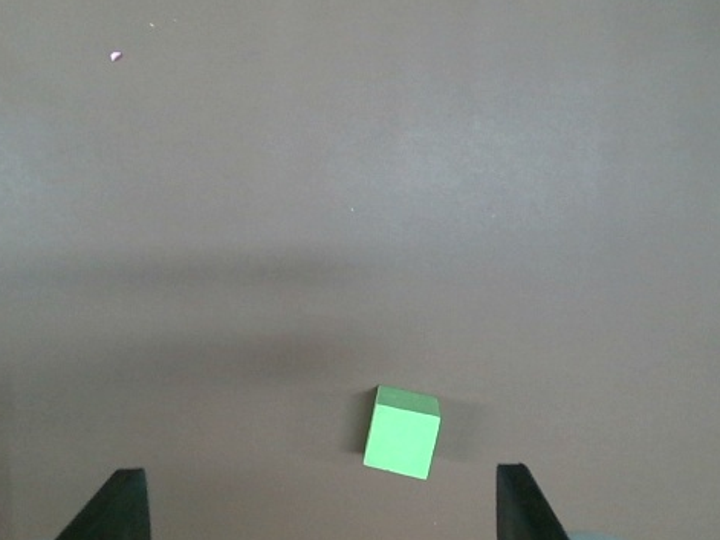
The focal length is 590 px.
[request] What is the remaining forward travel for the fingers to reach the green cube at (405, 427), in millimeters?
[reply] 359 millimeters
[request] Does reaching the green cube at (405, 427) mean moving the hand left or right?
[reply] right
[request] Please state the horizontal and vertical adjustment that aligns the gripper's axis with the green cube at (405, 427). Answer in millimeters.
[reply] 53 millimeters to the right, 136 millimeters down
